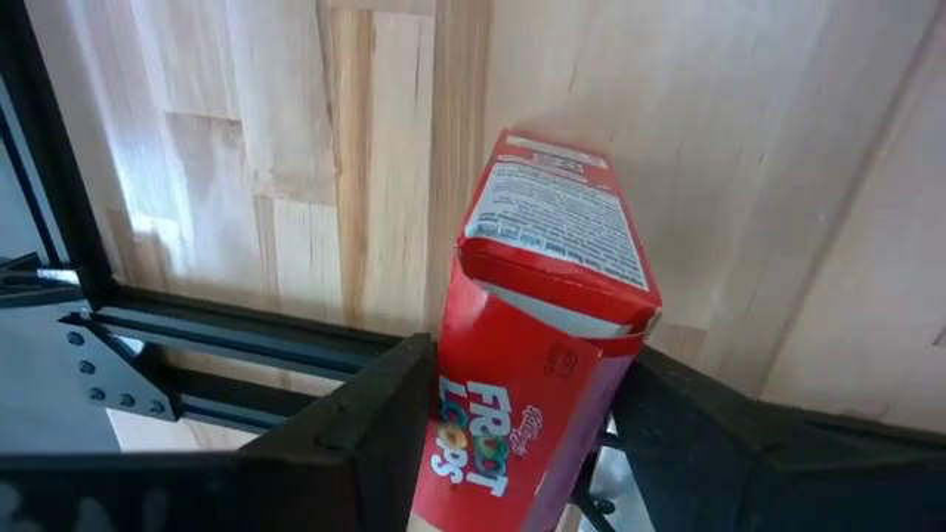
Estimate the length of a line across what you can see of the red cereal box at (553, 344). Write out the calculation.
Actual size ≈ 3.4 cm
Endpoints: (443, 324), (632, 359)
Apparent size = sqrt((632 - 443)^2 + (359 - 324)^2) = 192 px
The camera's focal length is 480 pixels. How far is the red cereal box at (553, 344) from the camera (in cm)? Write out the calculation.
Distance = focal length * actual size / apparent size = 480 * 3.4 / 192 = 8.5 cm
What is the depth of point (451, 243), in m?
0.221
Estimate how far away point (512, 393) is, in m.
0.088
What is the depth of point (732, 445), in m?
0.062
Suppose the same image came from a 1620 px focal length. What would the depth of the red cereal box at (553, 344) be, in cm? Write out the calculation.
Distance = focal length * actual size / apparent size = 1620 * 3.4 / 192 = 28.7 cm
